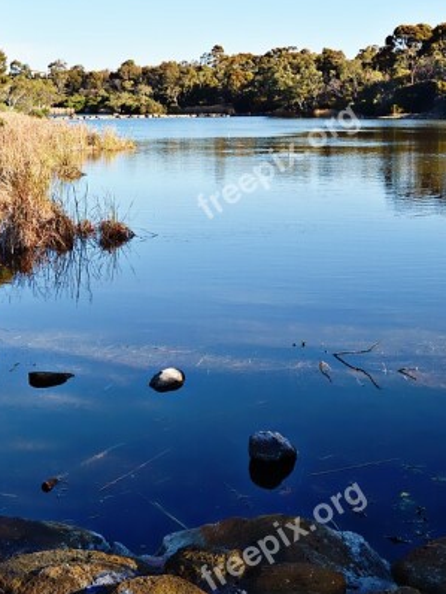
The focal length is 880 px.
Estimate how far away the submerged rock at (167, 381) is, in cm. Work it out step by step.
Edge pixels: (148, 383), (186, 377)
Physical span ≈ 35.3 cm
Span in the image = √((186 − 148)² + (383 − 377)²) = 38 px
Depth = focal length × physical span / span in the image = 880 × 35.3 / 38 = 817.5 cm
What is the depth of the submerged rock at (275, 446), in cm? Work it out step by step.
Edge pixels: (247, 448), (296, 448)
Physical span ≈ 36.0 cm
Span in the image = 296 − 247 = 49 px
Depth = focal length × physical span / span in the image = 880 × 36.0 / 49 = 646.5 cm
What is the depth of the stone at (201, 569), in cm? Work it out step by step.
Edge pixels: (163, 566), (237, 574)
Physical span ≈ 38.3 cm
Span in the image = √((237 − 163)² + (574 − 566)²) = 74 px
Depth = focal length × physical span / span in the image = 880 × 38.3 / 74 = 455.5 cm
